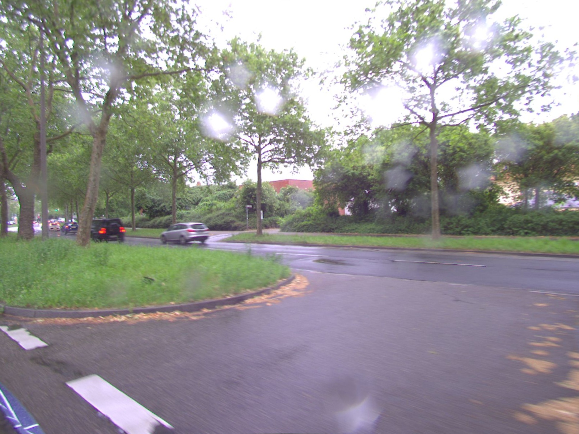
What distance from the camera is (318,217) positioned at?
31.8 m

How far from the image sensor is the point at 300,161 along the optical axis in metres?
27.5

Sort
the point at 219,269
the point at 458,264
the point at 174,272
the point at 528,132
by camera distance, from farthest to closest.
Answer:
the point at 528,132 > the point at 458,264 > the point at 219,269 > the point at 174,272

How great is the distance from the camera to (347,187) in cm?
3270

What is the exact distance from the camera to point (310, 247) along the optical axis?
2083 cm

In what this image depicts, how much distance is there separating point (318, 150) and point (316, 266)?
14494mm

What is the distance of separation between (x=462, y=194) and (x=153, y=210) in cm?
4492

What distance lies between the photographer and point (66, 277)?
7330 mm

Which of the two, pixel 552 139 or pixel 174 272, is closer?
pixel 174 272

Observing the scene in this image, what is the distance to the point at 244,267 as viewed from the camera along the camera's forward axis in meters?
8.82

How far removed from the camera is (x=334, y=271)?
1151cm

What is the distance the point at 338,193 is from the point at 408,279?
21.7 metres

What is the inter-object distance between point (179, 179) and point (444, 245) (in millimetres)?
28927

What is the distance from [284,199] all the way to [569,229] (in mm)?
30809

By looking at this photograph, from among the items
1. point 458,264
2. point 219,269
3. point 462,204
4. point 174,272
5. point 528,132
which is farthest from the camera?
point 462,204

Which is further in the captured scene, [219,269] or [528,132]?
[528,132]

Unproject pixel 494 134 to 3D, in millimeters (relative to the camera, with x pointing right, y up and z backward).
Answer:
(12015, 4700, -21163)

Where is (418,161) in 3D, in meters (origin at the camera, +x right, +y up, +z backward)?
(9.16, 3.81, -25.73)

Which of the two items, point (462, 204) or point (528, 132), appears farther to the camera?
point (462, 204)

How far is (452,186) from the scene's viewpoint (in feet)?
87.9

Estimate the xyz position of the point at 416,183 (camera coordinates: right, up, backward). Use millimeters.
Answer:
(8047, 2087, -22854)

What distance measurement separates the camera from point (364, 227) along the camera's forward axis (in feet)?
92.0

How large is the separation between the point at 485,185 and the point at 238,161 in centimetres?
2040
